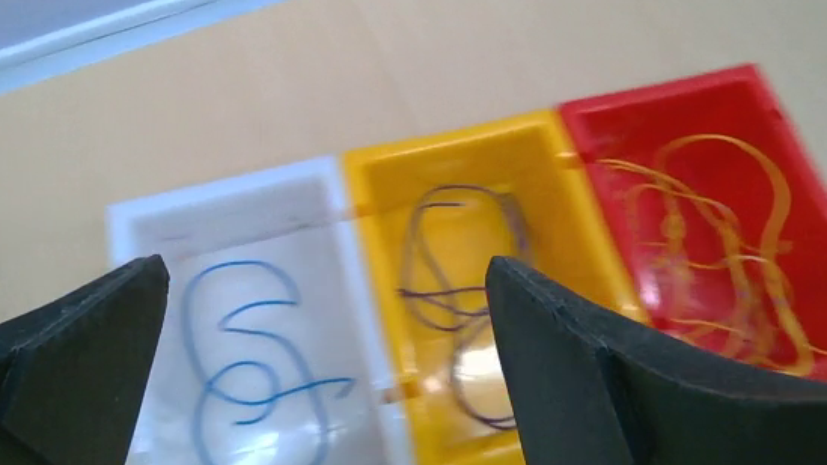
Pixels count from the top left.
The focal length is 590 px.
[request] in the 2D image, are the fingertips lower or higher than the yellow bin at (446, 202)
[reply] Lower.
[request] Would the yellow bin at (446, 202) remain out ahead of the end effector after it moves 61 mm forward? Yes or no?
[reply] Yes.
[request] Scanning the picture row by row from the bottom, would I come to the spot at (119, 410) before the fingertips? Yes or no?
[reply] Yes.
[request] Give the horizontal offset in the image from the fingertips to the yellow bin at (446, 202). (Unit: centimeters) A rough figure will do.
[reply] 7 cm right.
